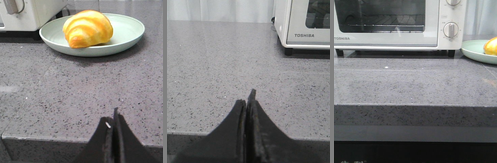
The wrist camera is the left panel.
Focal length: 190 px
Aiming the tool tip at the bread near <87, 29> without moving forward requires 36mm to the left and 43mm up.
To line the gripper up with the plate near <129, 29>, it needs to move 38mm to the right.
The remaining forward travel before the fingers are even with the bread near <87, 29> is 187mm.
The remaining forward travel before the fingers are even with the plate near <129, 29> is 311mm.
